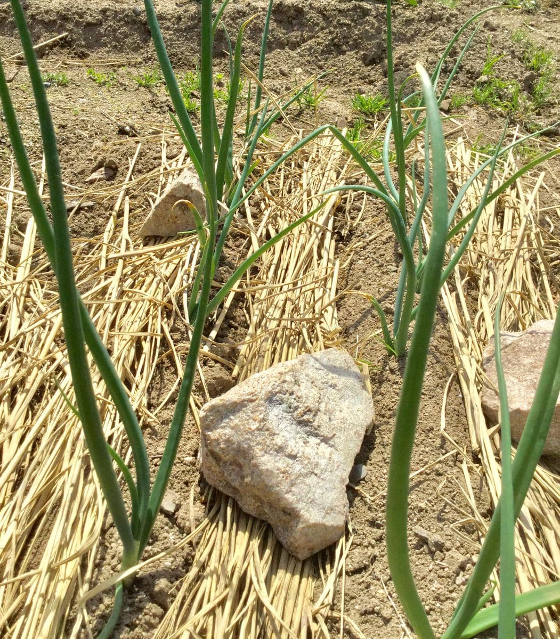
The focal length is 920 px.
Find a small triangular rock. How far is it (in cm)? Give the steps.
Pixel: (290, 446)
Edges: (277, 536), (307, 355)
Apparent span = √((307 − 277)² + (536 − 355)²) = 183 px
True span ≈ 14.0 cm
Distance from the camera = focal length × true span / apparent span = 920 × 14.0 / 183 = 70.4 cm
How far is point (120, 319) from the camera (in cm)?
81.5
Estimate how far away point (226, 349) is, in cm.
80.7
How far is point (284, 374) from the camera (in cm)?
72.7
